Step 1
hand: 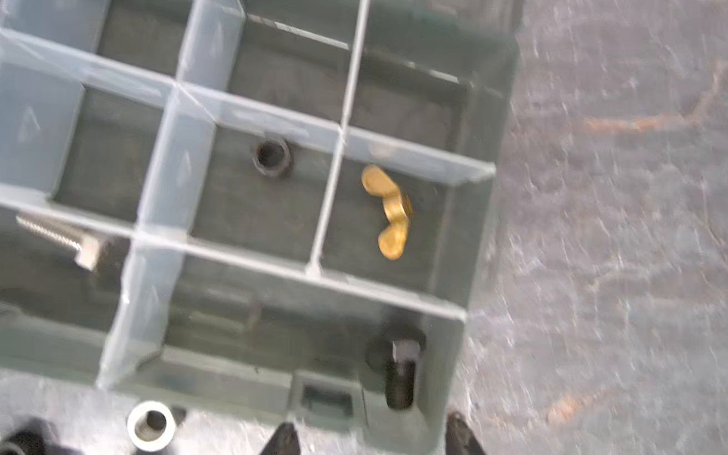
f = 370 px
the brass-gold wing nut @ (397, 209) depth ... 8.0in
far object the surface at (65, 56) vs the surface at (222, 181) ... the surface at (222, 181)
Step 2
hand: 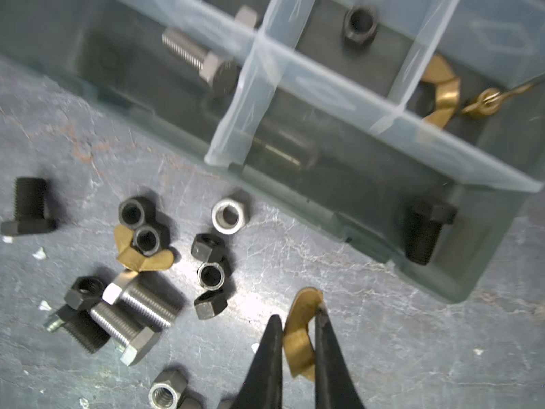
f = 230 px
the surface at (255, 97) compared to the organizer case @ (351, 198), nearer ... the surface at (255, 97)
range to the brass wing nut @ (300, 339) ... 3.4in
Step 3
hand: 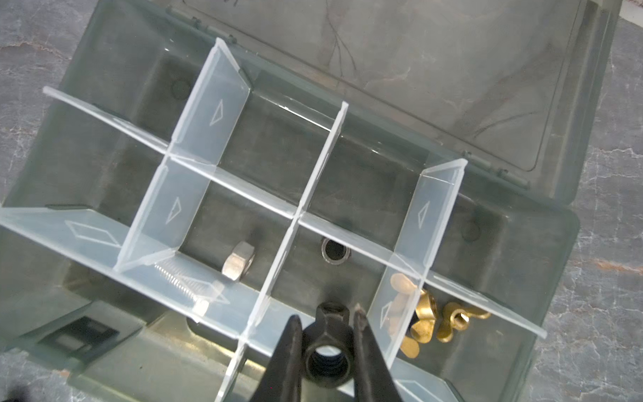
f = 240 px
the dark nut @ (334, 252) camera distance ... 6.9in
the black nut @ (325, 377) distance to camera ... 3.5in
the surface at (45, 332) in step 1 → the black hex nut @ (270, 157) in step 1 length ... 5.8in
